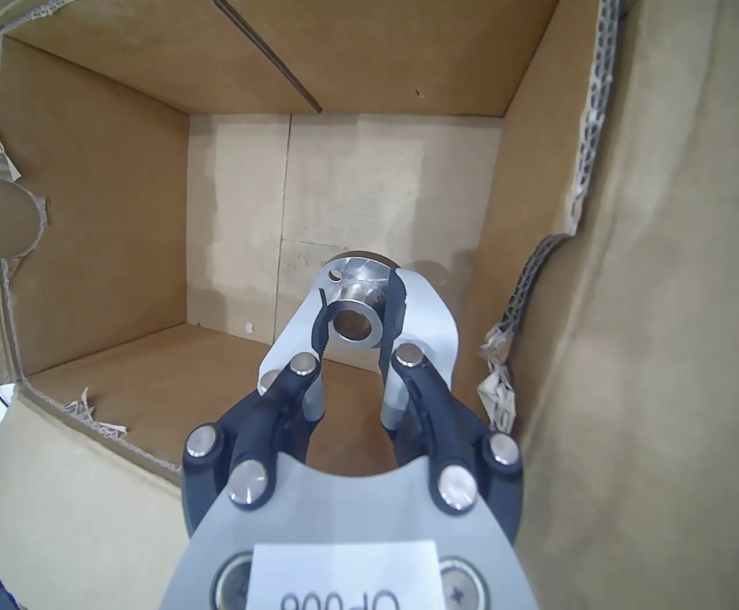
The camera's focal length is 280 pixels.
Q: Could you figure out which of pixel 170,259 and pixel 342,22 is farther away?
A: Pixel 170,259.
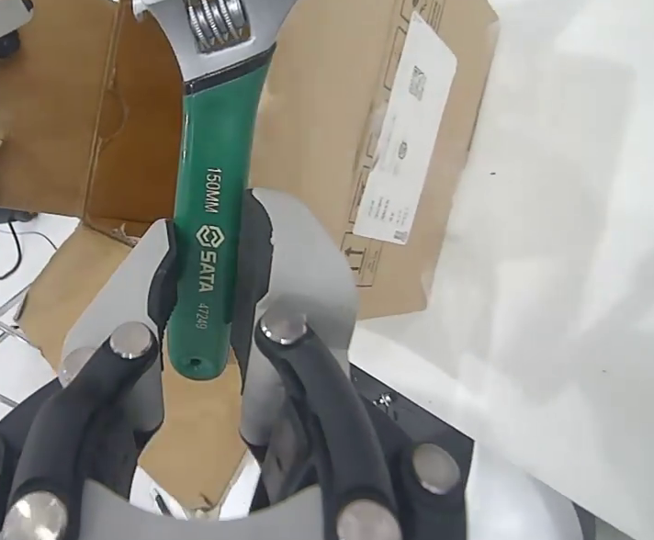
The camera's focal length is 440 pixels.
Q: Could you figure out which of pixel 383,424 and pixel 198,81 is farther away?
A: Pixel 198,81.
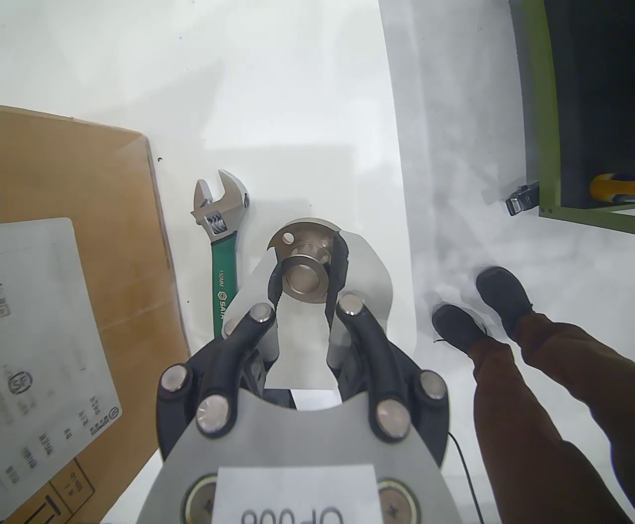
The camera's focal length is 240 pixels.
Q: Could you figure out which of pixel 179,132 and pixel 193,387 is farther away?
A: Pixel 179,132.
